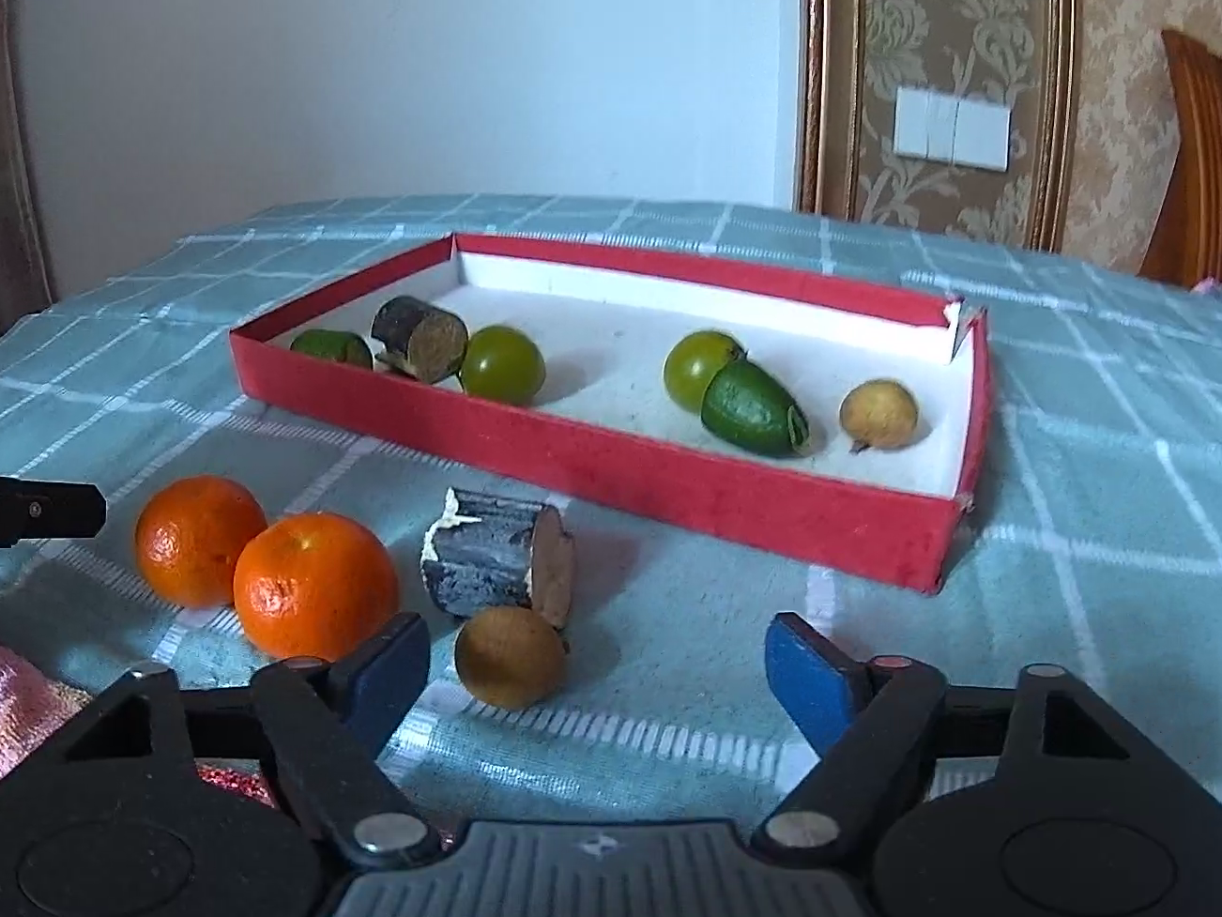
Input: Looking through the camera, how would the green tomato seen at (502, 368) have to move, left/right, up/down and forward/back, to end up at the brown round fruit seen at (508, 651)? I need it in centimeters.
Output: right by 1.7, then down by 7.9, then back by 11.8
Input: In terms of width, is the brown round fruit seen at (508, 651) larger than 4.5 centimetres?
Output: no
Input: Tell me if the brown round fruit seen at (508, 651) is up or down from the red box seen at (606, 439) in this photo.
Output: down
